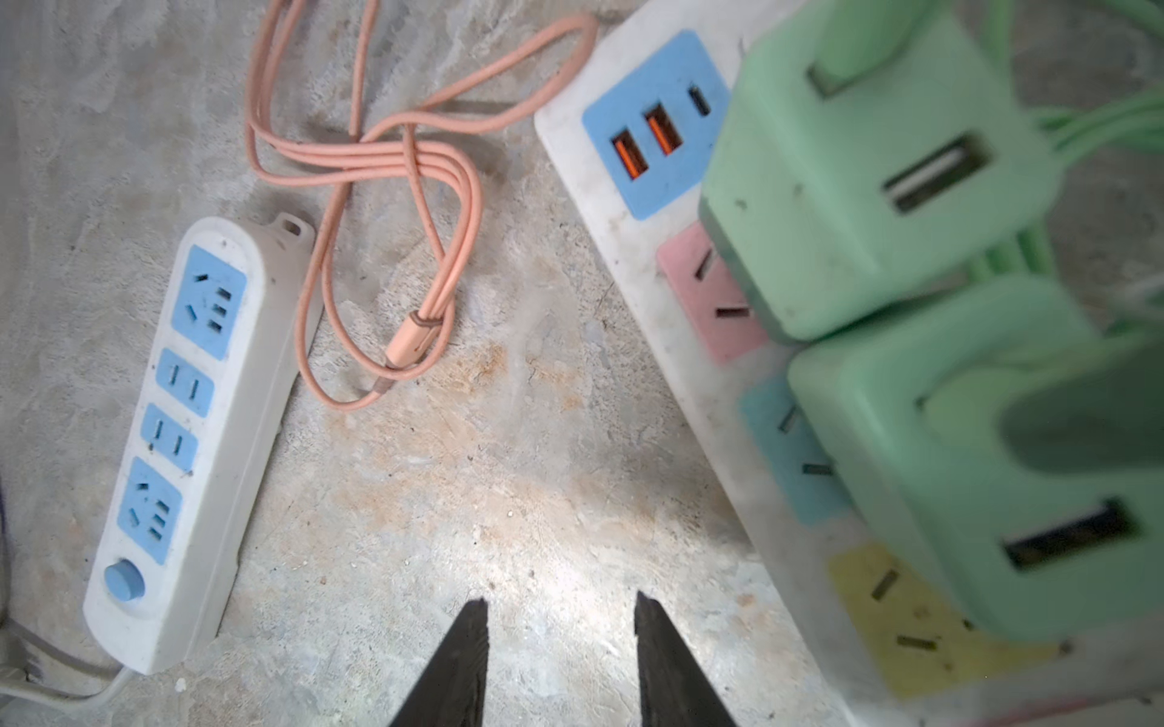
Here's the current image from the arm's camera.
<question>Tell me whether the power strip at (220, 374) is left or right of the plug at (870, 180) in the image.</question>
<answer>Left.</answer>
<question>which direction in depth does the power strip travel to get to the plug: farther from the camera or closer to it?</question>
<answer>Closer.</answer>
<question>Moving the plug toward the power strip: up or down, as seen in the picture?</question>
<answer>Down.</answer>
